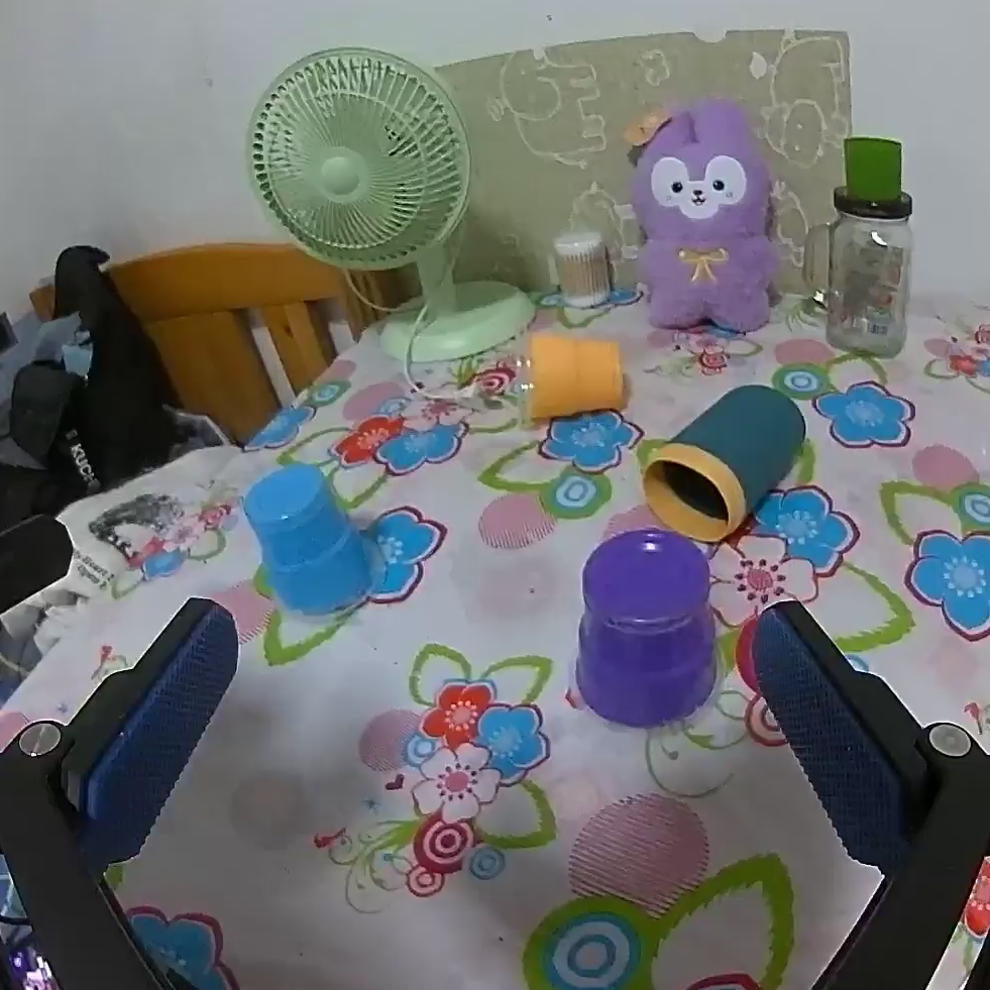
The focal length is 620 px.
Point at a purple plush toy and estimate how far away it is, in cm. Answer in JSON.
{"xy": [701, 182], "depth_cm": 52.7}
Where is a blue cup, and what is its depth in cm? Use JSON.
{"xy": [315, 555], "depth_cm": 34.7}
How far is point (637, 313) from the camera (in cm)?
63.9
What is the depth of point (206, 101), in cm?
74.1
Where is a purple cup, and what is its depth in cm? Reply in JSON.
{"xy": [646, 642], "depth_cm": 23.6}
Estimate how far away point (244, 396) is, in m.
1.033
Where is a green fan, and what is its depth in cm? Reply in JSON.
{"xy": [359, 149], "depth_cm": 48.4}
